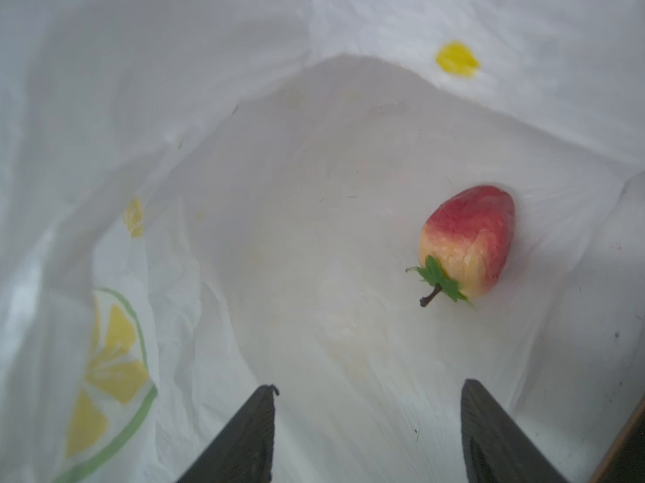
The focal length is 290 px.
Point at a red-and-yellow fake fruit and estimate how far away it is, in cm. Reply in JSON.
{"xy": [469, 242], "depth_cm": 16.6}
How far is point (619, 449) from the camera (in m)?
0.14
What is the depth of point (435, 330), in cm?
19.4
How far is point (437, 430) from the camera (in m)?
0.17
